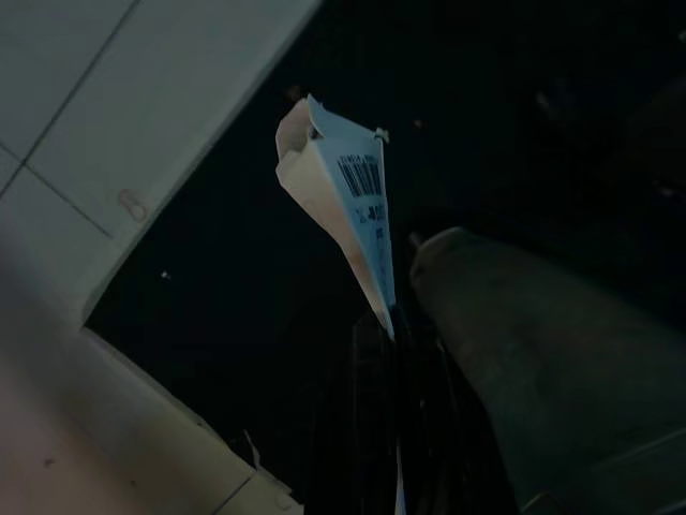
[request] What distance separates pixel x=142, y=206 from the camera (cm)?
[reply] ~69.8 cm
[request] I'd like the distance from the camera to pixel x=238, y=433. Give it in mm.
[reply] ~809 mm
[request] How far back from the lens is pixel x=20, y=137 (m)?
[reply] ~0.683 m
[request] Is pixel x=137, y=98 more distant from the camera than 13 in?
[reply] yes
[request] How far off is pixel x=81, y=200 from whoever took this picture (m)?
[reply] ~0.702 m
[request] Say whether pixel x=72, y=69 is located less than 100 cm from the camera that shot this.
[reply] yes
